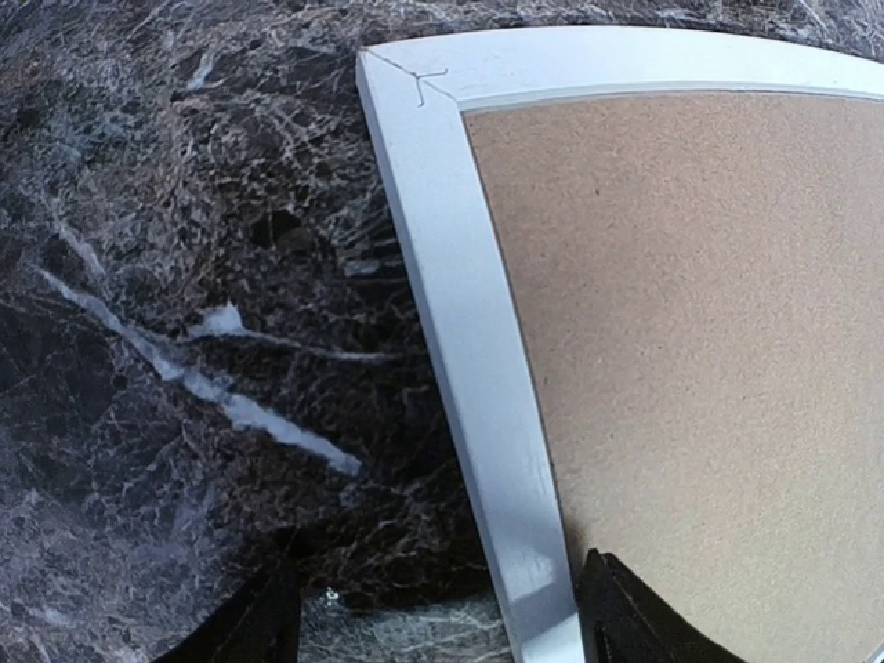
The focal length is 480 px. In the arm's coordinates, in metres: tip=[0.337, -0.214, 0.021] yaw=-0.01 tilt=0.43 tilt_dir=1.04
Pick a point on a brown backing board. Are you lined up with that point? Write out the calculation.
Brown backing board: pixel (692, 235)
Going straight down, the gripper lands at: (432, 565)
Error right in the image ≈ 0.062 m
Error up in the image ≈ 0.075 m
Image right, in the arm's axes = (cos(yaw), sin(yaw)) = (cos(-0.01), sin(-0.01)) = (1.000, -0.010)
Image up, in the arm's axes = (-sin(yaw), cos(yaw)) = (0.010, 1.000)
Move = error right × image right + error up × image up = 0.062 × (1.000, -0.010) + 0.075 × (0.010, 1.000) = (0.063, 0.074) m
New position = tip + move = (0.337, -0.214) + (0.063, 0.074) = (0.400, -0.140) m
Length of the move = √(0.063² + 0.074²) = 0.097 m
Lined up (within 0.02 m)? 0.097 ≥ 0.02, so no
